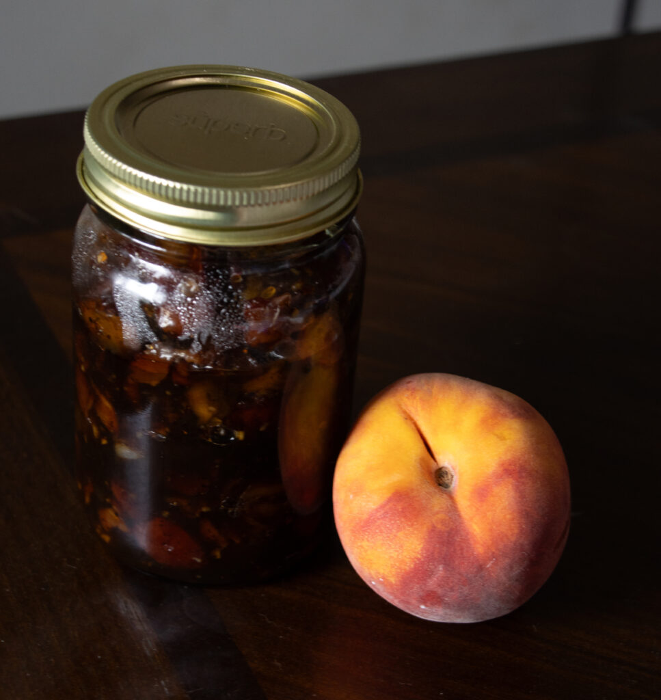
Estimate the distance between the camera and the spot at (498, 404). (Unit: centimeters) Digits only.
Answer: 41.1
What's the depth to the gold metal jar lid? (Unit: centimeters) Digits only.
Answer: 38.5
Is the gap between the camera and the glass mason jar at (216, 318) smaller than 60 cm? Reply YES or NO.
Answer: YES
Give the 3D distance separating the glass mason jar at (216, 318) and the whole ripe peach at (452, 497). (Unit: centimeters) Digits only.
Answer: 8.2
Please tell me the depth of the whole ripe peach as seen from the camera. (Unit: centimeters) Digits only.
Answer: 40.1
Estimate the camera's range to the spot at (647, 468). (Unit: centimeters) Digits only.
Answer: 48.3
What is the distance between the spot at (498, 404) and the gold metal jar lid at (221, 156), measured point to point? (Unit: centimeters) Digits only.
Answer: 10.4
